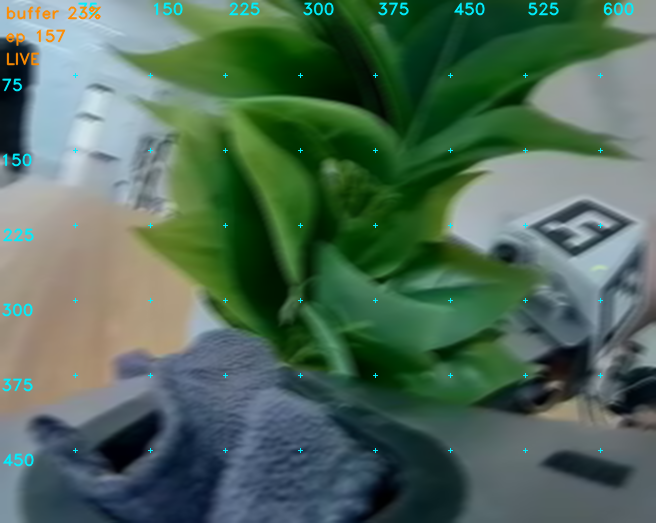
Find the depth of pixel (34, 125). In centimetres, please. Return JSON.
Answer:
{"result_cm": 323.2}
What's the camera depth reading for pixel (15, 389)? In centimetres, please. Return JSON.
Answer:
{"result_cm": 13.2}
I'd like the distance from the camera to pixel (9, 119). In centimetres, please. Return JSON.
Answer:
{"result_cm": 104.6}
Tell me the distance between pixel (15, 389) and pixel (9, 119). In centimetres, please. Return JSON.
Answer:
{"result_cm": 193.4}
